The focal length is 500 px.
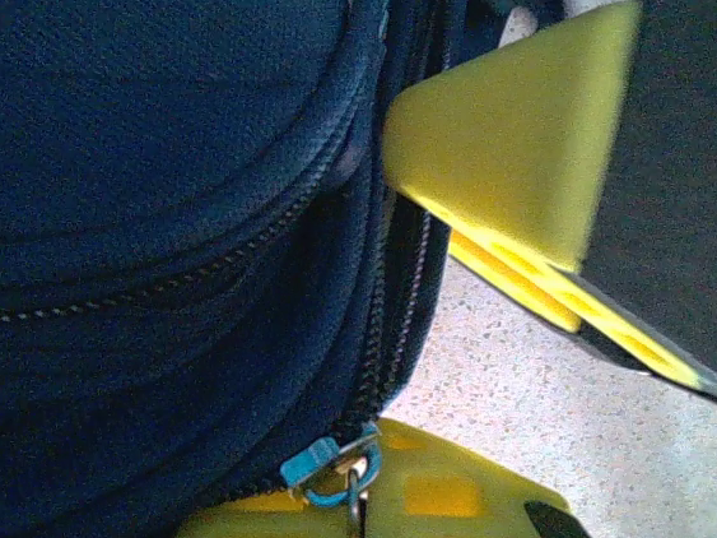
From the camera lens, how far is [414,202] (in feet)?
0.268

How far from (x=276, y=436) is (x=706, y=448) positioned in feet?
1.434

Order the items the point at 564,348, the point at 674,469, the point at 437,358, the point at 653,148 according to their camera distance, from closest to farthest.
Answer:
the point at 653,148 < the point at 437,358 < the point at 564,348 < the point at 674,469

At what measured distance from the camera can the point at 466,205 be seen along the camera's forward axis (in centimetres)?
7.0

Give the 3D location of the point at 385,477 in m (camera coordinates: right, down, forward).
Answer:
(0.004, 0.029, 0.068)

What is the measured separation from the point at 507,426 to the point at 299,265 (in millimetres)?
252

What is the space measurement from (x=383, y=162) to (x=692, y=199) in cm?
4.4

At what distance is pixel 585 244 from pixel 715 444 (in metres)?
0.440

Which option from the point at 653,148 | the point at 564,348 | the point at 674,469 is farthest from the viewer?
the point at 674,469

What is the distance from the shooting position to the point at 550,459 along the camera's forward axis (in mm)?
309

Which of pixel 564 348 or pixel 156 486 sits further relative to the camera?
pixel 564 348

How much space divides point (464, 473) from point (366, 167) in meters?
0.047

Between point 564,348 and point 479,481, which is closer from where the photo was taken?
point 479,481

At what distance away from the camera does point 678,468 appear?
0.371 metres

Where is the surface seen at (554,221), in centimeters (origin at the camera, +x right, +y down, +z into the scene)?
(2.4, -0.6, 6.0)

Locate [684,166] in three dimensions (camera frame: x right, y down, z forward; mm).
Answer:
(35, -11, 53)

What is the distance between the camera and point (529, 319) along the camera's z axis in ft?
0.940

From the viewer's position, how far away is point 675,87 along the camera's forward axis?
52mm

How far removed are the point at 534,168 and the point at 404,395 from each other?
0.206 m

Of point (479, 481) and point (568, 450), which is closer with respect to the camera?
point (479, 481)

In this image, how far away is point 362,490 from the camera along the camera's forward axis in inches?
2.60

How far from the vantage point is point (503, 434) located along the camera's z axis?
0.945ft

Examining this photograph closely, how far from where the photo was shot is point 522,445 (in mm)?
297
